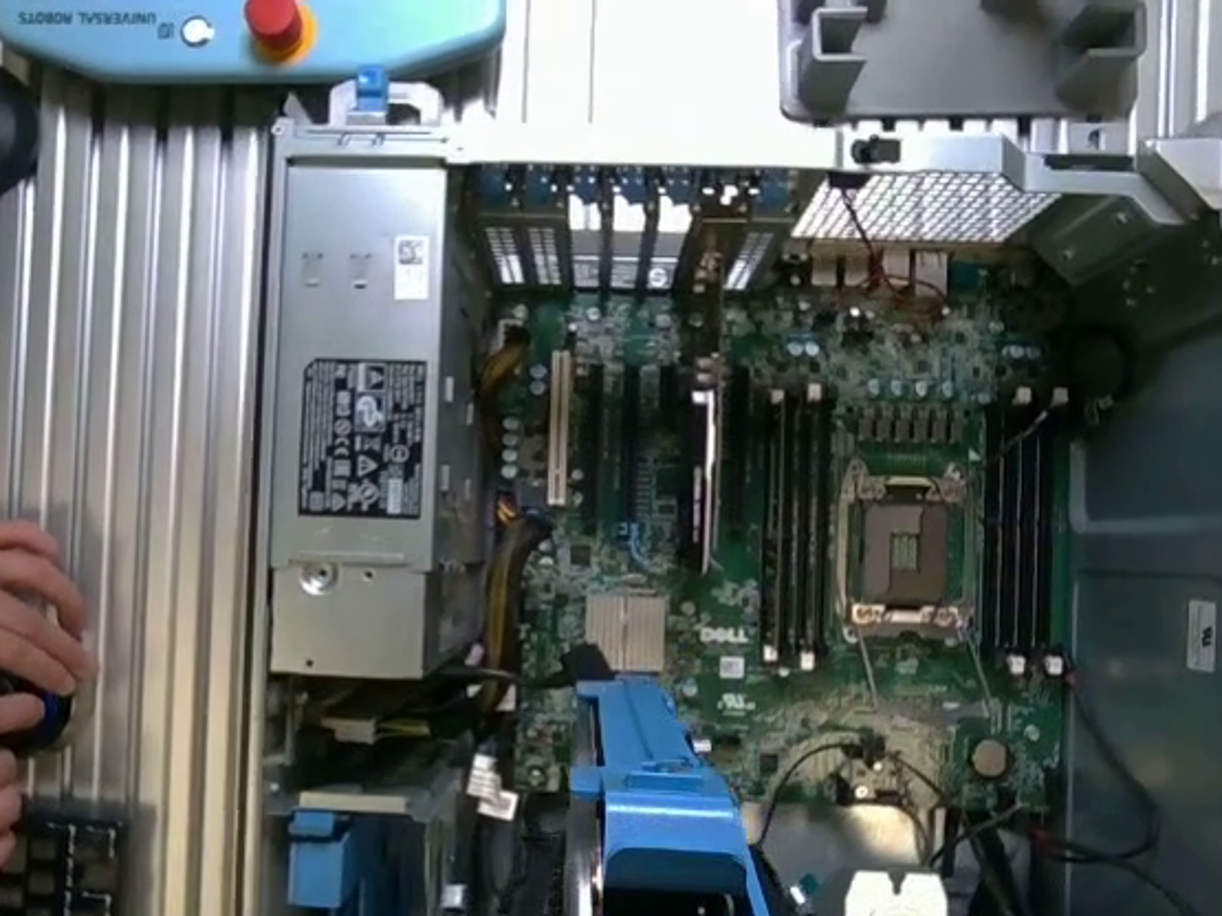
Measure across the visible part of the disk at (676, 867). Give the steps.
Physical span ≈ 1.8 cm
Edges: (603, 876), (752, 859)
Apparent span = √((752 - 603)² + (876 - 859)²) = 150 px
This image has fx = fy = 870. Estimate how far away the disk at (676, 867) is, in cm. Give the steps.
Depth = focal length × physical span / apparent span = 870 × 1.8 / 150 = 10.4 cm
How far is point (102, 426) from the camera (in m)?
0.532
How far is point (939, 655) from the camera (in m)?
0.491
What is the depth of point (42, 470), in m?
0.532
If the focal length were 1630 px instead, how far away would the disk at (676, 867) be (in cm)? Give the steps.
Depth = focal length × physical span / apparent span = 1630 × 1.8 / 150 = 19.6 cm
